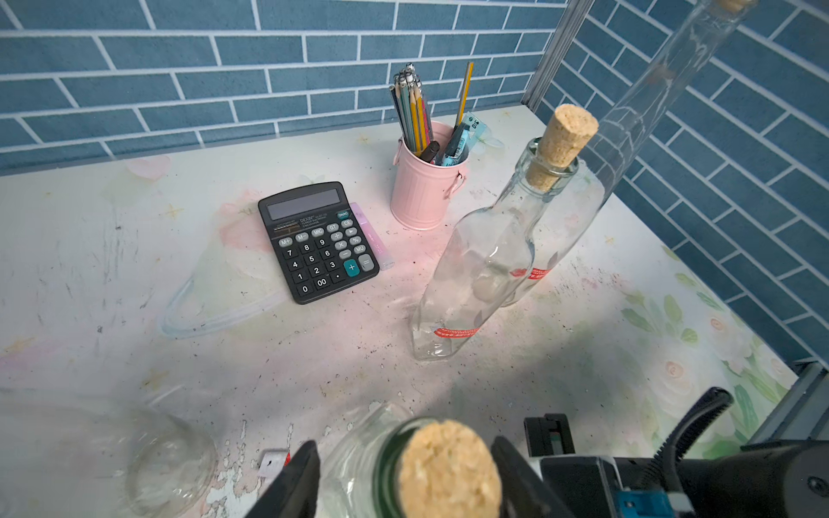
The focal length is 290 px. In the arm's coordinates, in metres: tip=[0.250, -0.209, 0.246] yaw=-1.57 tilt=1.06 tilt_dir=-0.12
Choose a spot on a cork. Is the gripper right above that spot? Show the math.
Cork: at (574, 126)
Spot straight below the gripper: (357, 467)
Offset right in the image: about 0.073 m
Offset up in the image: about 0.122 m
Image right, in the arm's axes = (cos(yaw), sin(yaw)) = (cos(-1.57), sin(-1.57)) = (0.001, -1.000)
Image up, in the arm's axes = (-sin(yaw), cos(yaw)) = (1.000, 0.001)
Move = offset right * image right + offset up * image up = 0.073 * (0.001, -1.000) + 0.122 * (1.000, 0.001) = (0.122, -0.073) m
New position = tip + move = (0.250, -0.209) + (0.122, -0.073) = (0.372, -0.282) m
Distance to move = sqrt(0.122^2 + (-0.073)^2) = 0.142 m
Lined up (within 0.02 m)? 0.142 >= 0.02, so no
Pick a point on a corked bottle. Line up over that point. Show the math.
Corked bottle: at (488, 256)
Spot straight below the gripper: (357, 467)
Offset right in the image: about 0.068 m
Offset up in the image: about 0.113 m
Image right, in the arm's axes = (cos(yaw), sin(yaw)) = (cos(-1.57), sin(-1.57)) = (0.001, -1.000)
Image up, in the arm's axes = (-sin(yaw), cos(yaw)) = (1.000, 0.001)
Move = offset right * image right + offset up * image up = 0.068 * (0.001, -1.000) + 0.113 * (1.000, 0.001) = (0.113, -0.068) m
New position = tip + move = (0.250, -0.209) + (0.113, -0.068) = (0.363, -0.277) m
Distance to move = sqrt(0.113^2 + (-0.068)^2) = 0.132 m
Already lined up (within 0.02 m)? 0.132 >= 0.02, so no
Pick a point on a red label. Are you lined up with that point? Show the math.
Red label: at (447, 333)
Spot straight below the gripper: (357, 467)
Offset right in the image: about 0.072 m
Offset up in the image: about 0.102 m
Image right, in the arm's axes = (cos(yaw), sin(yaw)) = (cos(-1.57), sin(-1.57)) = (0.001, -1.000)
Image up, in the arm's axes = (-sin(yaw), cos(yaw)) = (1.000, 0.001)
Move = offset right * image right + offset up * image up = 0.072 * (0.001, -1.000) + 0.102 * (1.000, 0.001) = (0.102, -0.072) m
New position = tip + move = (0.250, -0.209) + (0.102, -0.072) = (0.352, -0.281) m
Distance to move = sqrt(0.102^2 + (-0.072)^2) = 0.125 m
Lined up (within 0.02 m)? 0.125 >= 0.02, so no
